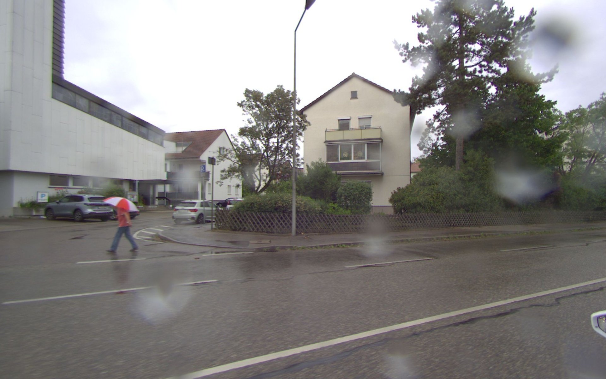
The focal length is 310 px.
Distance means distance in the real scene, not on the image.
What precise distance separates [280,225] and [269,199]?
1212 mm

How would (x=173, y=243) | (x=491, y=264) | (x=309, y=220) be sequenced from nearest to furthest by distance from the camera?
(x=491, y=264), (x=173, y=243), (x=309, y=220)

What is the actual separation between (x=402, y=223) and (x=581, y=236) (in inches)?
289

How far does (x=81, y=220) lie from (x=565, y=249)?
22.9m

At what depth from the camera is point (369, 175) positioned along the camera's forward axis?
26458 mm

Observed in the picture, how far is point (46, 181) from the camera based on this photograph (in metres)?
23.1

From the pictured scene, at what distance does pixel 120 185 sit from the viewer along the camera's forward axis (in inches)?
1170

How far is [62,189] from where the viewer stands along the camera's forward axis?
23.2 m

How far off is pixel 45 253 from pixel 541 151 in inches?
984

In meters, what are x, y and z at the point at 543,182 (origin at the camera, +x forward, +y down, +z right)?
(21.78, -0.63, 16.72)

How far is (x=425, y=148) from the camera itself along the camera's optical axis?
21.9 m

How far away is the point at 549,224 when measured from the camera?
19.4 metres

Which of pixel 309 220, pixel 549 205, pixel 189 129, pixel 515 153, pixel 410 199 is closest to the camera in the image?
pixel 309 220

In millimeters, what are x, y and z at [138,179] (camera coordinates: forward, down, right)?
(29904, -1158, -16086)

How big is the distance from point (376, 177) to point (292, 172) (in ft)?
49.5

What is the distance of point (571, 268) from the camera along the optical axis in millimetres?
6767

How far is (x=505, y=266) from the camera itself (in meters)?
6.96

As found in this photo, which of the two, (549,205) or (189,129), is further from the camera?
(189,129)

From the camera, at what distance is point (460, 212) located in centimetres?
1742

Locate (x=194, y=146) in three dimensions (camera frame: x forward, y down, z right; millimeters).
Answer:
(43813, -6140, -15595)

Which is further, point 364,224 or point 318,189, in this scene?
point 318,189

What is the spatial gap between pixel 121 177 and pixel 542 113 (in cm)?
3493

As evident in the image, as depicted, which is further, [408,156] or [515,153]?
[408,156]
